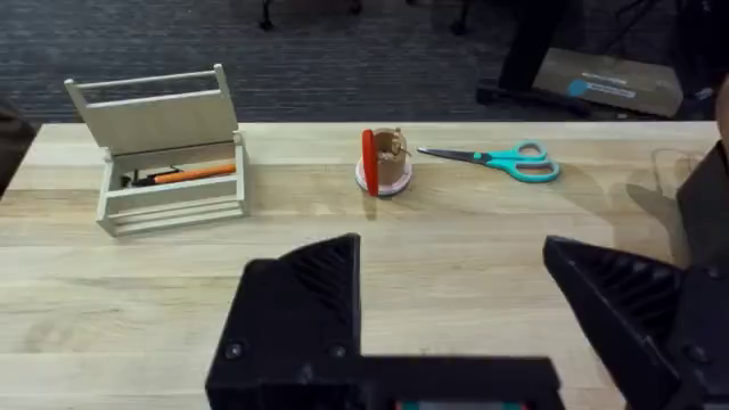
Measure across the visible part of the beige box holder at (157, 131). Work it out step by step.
Real span ≈ 18.9 cm
Edges: (103, 155), (241, 134)
Span in the image = √((241 - 103)² + (155 - 134)²) = 140 px
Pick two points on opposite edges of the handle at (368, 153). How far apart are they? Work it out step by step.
Real span ≈ 7.8 cm
Edges: (367, 130), (372, 195)
Span in the image = √((372 - 367)² + (195 - 130)²) = 65 px
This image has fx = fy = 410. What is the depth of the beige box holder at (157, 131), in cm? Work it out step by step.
Depth = focal length × real span / span in the image = 410 × 18.9 / 140 = 55.3 cm
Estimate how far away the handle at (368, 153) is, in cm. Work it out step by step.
Depth = focal length × real span / span in the image = 410 × 7.8 / 65 = 49.2 cm
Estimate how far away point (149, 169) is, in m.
0.605
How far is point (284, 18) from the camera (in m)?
2.362
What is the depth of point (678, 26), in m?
2.355
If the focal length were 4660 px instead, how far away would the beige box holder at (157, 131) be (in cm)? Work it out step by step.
Depth = focal length × real span / span in the image = 4660 × 18.9 / 140 = 629.1 cm
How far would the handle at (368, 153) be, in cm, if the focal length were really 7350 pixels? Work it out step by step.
Depth = focal length × real span / span in the image = 7350 × 7.8 / 65 = 882.0 cm
